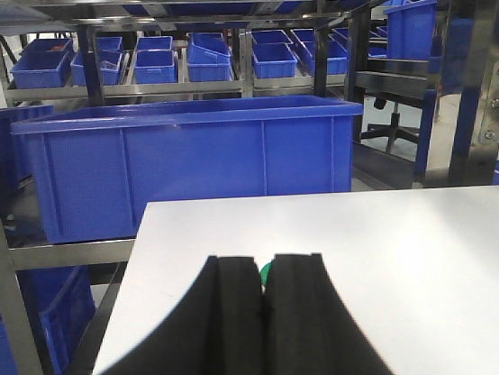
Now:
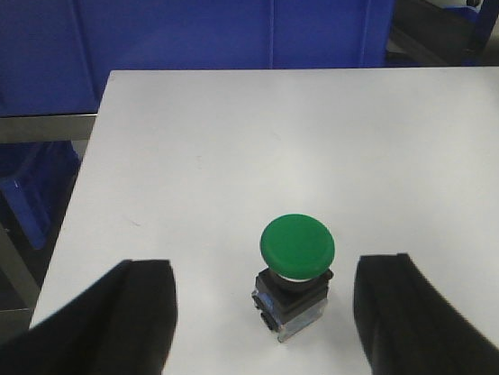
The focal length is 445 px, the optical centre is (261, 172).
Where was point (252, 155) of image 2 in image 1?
[254, 252]
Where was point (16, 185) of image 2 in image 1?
[48, 319]
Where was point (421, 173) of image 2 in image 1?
[379, 257]
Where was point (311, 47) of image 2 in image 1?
[294, 181]
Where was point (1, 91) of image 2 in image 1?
[63, 223]
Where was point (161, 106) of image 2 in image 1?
[185, 225]
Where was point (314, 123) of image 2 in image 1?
[299, 230]
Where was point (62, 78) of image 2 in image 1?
[110, 211]
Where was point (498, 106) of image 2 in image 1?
[436, 214]
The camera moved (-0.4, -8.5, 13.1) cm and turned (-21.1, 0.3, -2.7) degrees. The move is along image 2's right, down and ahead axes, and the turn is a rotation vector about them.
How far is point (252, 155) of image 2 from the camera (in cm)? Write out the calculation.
Match in image 1: (254, 252)
Lens distortion: small
With the camera's turn undone = (254, 252) rotated by (21.1, -0.3, 2.7) degrees = (252, 86)
Parallax in y = 86 − 155 = -69 px
Pixels from centre = 86 − 172 = -86 px
Depth = (focal length × move down − pixels from centre × move ahead) / parallax = (445 × (-8.5) − (-86) × 13.1) / (-69) = (-3782.5 − (-1126.6)) / (-69) = -2655.9 / (-69) = 38.5 cm
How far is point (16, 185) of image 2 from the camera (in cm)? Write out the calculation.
Match in image 1: (48, 319)
Lens distortion: small
With the camera's turn undone = (48, 319) rotated by (21.1, -0.3, 2.7) degrees = (52, 141)
Parallax in y = 141 − 185 = -44 px
Pixels from centre = 141 − 172 = -31 px
Depth = (focal length × move down − pixels from centre × move ahead) / parallax = (445 × (-8.5) − (-31) × 13.1) / (-44) = (-3782.5 − (-406.1)) / (-44) = -3376.4 / (-44) = 76.7 cm
